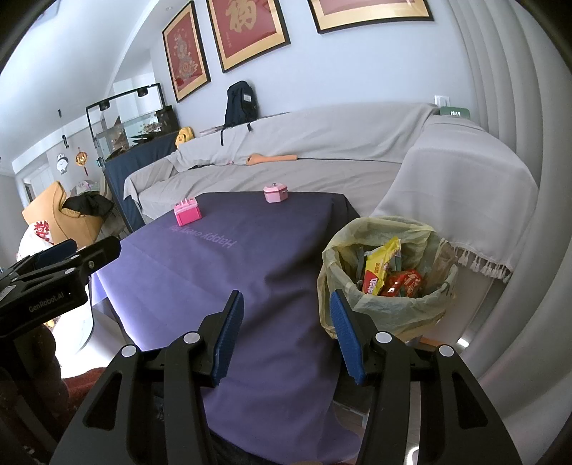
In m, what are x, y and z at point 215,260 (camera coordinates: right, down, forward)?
(-0.129, 0.036, 0.386)

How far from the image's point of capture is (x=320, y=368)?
0.26 meters

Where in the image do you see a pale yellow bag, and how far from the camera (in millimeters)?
(343,247), 375 millimeters

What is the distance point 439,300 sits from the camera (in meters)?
0.23

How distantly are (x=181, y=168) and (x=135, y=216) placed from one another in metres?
0.70

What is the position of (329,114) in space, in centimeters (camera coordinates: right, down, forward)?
(22.5, -65.4, 99.9)

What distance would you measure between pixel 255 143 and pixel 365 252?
4.045ft

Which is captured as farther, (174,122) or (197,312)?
(174,122)

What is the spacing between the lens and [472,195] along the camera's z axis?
301 mm

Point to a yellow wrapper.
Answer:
(381, 265)

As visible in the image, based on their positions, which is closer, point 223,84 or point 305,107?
point 305,107

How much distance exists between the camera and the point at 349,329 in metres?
0.08

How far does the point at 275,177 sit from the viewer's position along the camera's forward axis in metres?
0.93

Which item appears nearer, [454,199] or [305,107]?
[454,199]

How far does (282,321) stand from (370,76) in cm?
130.4

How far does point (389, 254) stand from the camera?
0.31 meters

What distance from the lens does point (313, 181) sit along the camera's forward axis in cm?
77.5

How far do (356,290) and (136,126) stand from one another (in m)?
2.85

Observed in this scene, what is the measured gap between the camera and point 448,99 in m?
0.72
